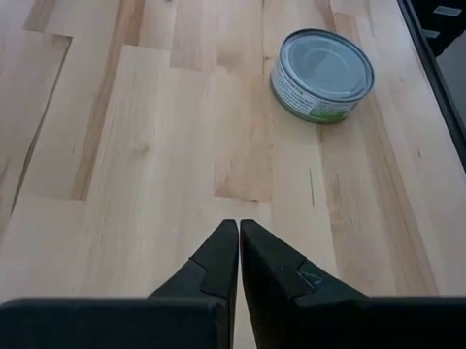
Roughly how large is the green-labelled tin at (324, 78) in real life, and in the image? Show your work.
Actual span ≈ 7.6 cm
Endpoints: (280, 56), (362, 98)
Span in pixels = √((362 − 280)² + (98 − 56)²) = 92 px
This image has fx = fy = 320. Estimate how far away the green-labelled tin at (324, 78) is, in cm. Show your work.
Distance from the camera = focal length × actual span ÷ span in pixels = 320 × 7.6 ÷ 92 = 26.4 cm
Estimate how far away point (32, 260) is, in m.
0.19
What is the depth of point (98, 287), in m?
0.19
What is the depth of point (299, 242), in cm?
22.4
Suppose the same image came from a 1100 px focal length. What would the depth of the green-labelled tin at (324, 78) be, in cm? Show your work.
Distance from the camera = focal length × actual span ÷ span in pixels = 1100 × 7.6 ÷ 92 = 90.9 cm
